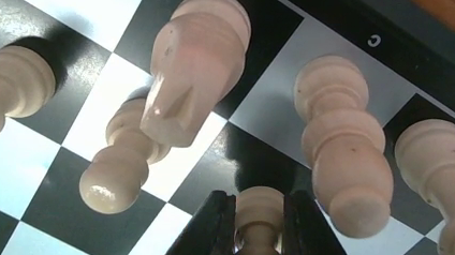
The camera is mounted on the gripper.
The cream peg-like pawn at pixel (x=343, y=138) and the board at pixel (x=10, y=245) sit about 11 centimeters from each other.
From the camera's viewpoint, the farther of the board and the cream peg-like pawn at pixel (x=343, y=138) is the board.
